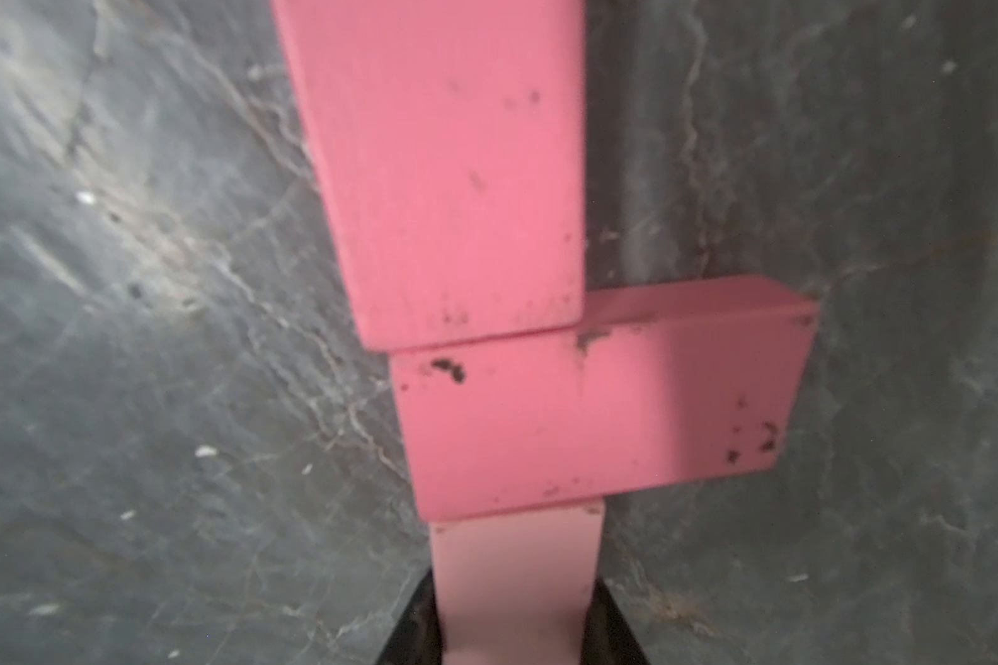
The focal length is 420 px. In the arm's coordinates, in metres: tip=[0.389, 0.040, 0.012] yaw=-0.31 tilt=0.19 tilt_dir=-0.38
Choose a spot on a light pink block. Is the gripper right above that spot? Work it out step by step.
Light pink block: pixel (515, 585)
Going straight down, the gripper lands at: (518, 598)
Offset right in the image ≈ -0.003 m
Offset up in the image ≈ 0.020 m
Image right, in the arm's axes = (cos(yaw), sin(yaw)) = (cos(-0.31), sin(-0.31)) = (0.952, -0.305)
Image up, in the arm's axes = (-sin(yaw), cos(yaw)) = (0.305, 0.952)
Move = offset right · image right + offset up · image up = -0.003 · (0.952, -0.305) + 0.020 · (0.305, 0.952) = (0.003, 0.020) m
Goal = tip + move = (0.389, 0.040) + (0.003, 0.020) = (0.392, 0.060) m
Distance to move = √(0.003² + 0.020²) = 0.02022 m
Lined up (within 0.02 m)? 0.02022 ≥ 0.02, so no
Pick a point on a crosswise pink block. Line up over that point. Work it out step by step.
Crosswise pink block: pixel (593, 409)
Going straight down, the gripper lands at: (518, 598)
Offset right in the image ≈ 0.007 m
Offset up in the image ≈ 0.056 m
Image right, in the arm's axes = (cos(yaw), sin(yaw)) = (cos(-0.31), sin(-0.31)) = (0.952, -0.305)
Image up, in the arm's axes = (-sin(yaw), cos(yaw)) = (0.305, 0.952)
Move = offset right · image right + offset up · image up = 0.007 · (0.952, -0.305) + 0.056 · (0.305, 0.952) = (0.024, 0.051) m
Goal = tip + move = (0.389, 0.040) + (0.024, 0.051) = (0.413, 0.091) m
Distance to move = √(0.024² + 0.051²) = 0.056 m
Lined up already (within 0.02 m)? 0.056 ≥ 0.02, so no
